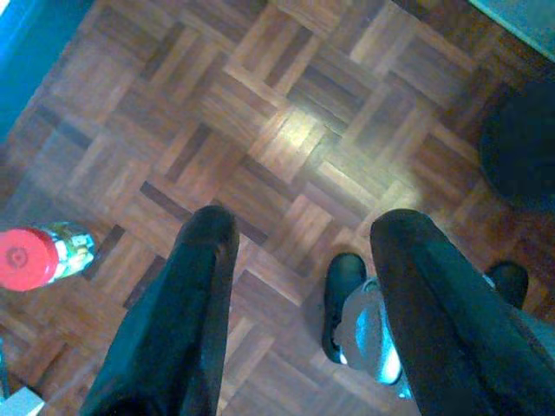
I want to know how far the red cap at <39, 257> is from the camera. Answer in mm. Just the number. 547
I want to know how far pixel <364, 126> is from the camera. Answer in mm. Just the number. 636
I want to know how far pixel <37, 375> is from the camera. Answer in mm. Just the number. 681
